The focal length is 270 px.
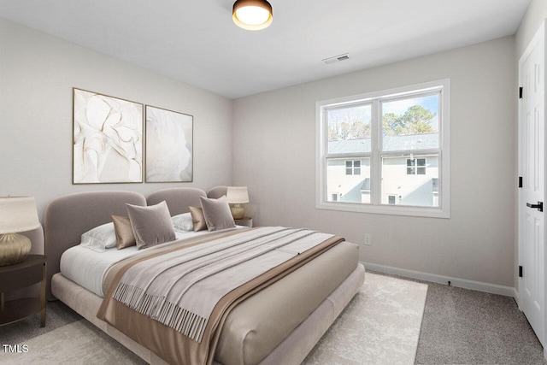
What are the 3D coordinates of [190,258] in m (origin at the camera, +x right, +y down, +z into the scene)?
(-0.63, 0.58, 2.06)

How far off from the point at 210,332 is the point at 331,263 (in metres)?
1.22

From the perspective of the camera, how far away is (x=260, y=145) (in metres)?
4.66

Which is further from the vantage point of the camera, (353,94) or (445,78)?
(353,94)

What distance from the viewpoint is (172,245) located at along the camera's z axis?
2670mm

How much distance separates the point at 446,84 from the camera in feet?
10.3

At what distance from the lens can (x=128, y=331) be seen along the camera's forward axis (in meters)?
1.75

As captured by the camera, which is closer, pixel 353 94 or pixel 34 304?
pixel 34 304

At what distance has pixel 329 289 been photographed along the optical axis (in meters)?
2.13

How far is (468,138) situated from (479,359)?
2.20 metres

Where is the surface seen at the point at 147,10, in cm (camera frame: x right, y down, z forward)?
(-110, -150, 236)

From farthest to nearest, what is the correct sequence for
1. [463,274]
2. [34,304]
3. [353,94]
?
[353,94]
[463,274]
[34,304]

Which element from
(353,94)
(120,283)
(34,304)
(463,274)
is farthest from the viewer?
(353,94)

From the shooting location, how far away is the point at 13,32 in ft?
8.11

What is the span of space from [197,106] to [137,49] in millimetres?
1343

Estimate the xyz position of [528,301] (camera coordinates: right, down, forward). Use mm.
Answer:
(2169, 1010, 2301)

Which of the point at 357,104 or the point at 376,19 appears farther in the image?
the point at 357,104

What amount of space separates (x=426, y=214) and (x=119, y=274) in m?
3.26

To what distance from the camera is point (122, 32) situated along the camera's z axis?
268 cm

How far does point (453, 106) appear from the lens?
10.2 ft

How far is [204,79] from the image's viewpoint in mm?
4008

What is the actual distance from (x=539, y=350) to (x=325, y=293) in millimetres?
1559

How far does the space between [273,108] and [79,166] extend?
2.84 m
